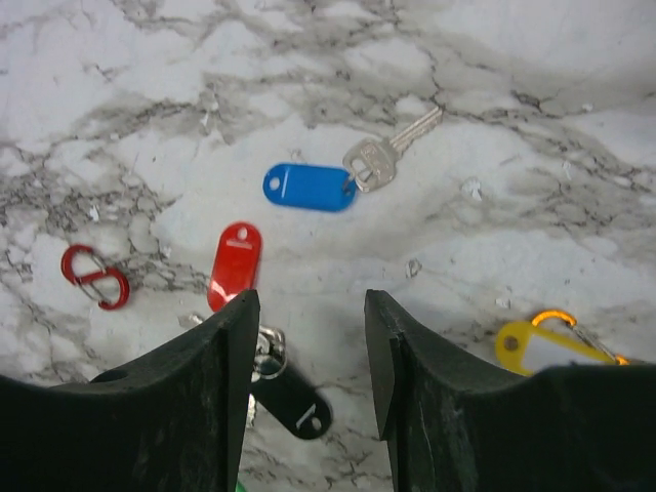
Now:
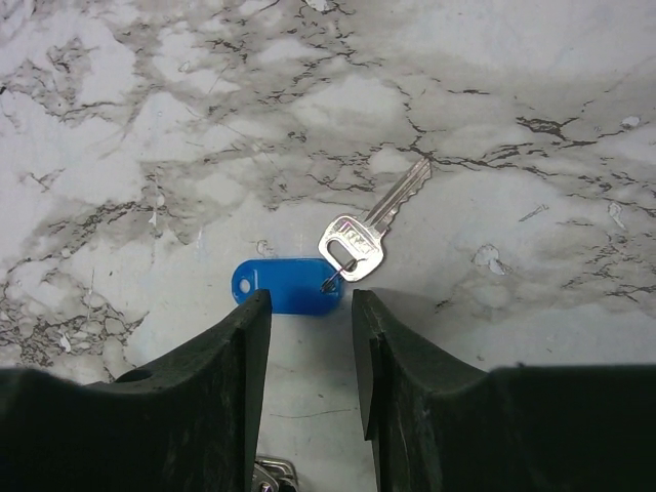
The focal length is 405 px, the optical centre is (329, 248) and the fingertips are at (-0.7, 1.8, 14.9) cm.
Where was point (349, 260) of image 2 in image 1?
[366, 174]
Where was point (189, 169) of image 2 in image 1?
[246, 85]
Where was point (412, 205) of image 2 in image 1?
[422, 141]
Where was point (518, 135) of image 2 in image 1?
[509, 103]
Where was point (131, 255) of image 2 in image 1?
[177, 147]
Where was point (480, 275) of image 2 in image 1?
[463, 199]
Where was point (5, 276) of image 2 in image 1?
[47, 148]
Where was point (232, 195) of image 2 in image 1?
[279, 111]
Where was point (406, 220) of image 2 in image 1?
[415, 151]
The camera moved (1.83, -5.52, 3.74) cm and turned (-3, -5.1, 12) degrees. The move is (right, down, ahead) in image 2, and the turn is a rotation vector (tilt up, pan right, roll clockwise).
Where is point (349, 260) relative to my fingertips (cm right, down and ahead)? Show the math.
In image 1: (366, 174)
Lens distortion: small
Without the rotation = (366, 174) rotated by (3, 5.1, -12) degrees = (384, 141)
Parallax in y = 141 − 260 = -119 px
Pixels from centre = 141 − 248 = -107 px
Depth = (focal length × move down − pixels from centre × move ahead) / parallax = (405 × (-5.52) − (-107) × 3.74) / (-119) = (-2235.6 − (-400.18)) / (-119) = -1835.42 / (-119) = 15.4 cm
Right of the camera = (x − centre x) × depth / focal length = (349 − 329) × 15.4 / 405 = 0.8 cm
Down from the camera = (y − centre y) × depth / focal length = (260 − 248) × 15.4 / 405 = 0.5 cm
From the fingertips = (right, down, depth) − fingertips = (0.8, 0.5, 15.4) − (-0.7, 1.8, 14.9) = (1.5, -1.3, 0.5) cm
Between the fingers? maybe
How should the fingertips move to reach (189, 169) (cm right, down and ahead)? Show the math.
In image 1: (246, 85)
Lens distortion: small
Without the rotation = (246, 85) rotated by (3, 5.1, -12) degrees = (247, 80)
Parallax in y = 80 − 169 = -89 px
Pixels from centre = 80 − 248 = -168 px
Depth = (focal length × move down − pixels from centre × move ahead) / parallax = (405 × (-5.52) − (-168) × 3.74) / (-89) = (-2235.6 − (-628.32)) / (-89) = -1607.28 / (-89) = 18.1 cm
Right of the camera = (x − centre x) × depth / focal length = (189 − 329) × 18.1 / 405 = -6.3 cm
Down from the camera = (y − centre y) × depth / focal length = (169 − 248) × 18.1 / 405 = -3.5 cm
From the fingertips = (right, down, depth) − fingertips = (-6.3, -3.5, 18.1) − (-0.7, 1.8, 14.9) = (-5.6, -5.3, 3.2) cm
Between the fingers? no
